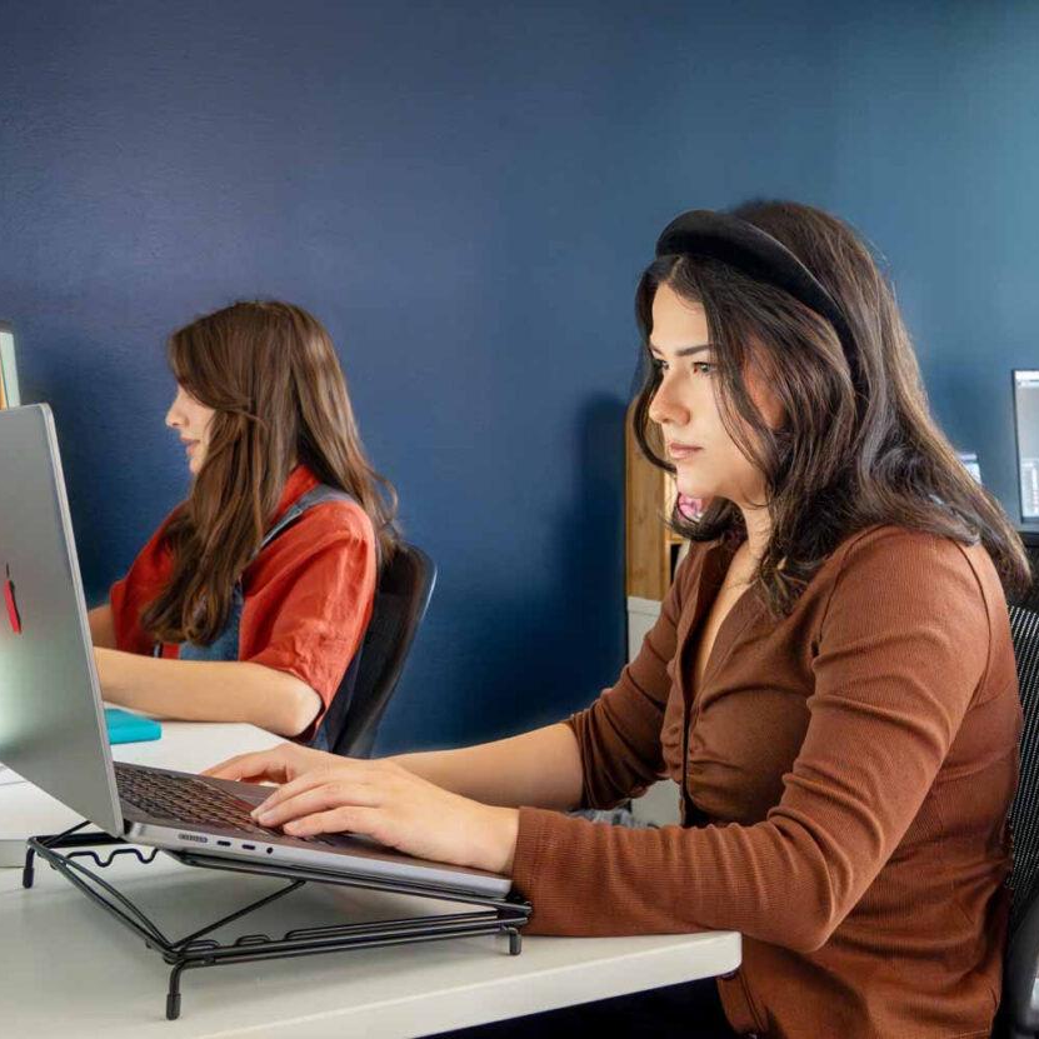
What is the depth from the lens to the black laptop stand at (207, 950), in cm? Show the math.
Opposite edges: (25, 858), (521, 951)
Real size parallel to the image plane ≈ 31.7 cm
Size in pixels = √((521 - 25)² + (951 - 858)²) = 505 px
Focal length ≈ 1330 px
Distance = focal length · real size / size in pixels = 1330 · 31.7 / 505 = 83.5 cm
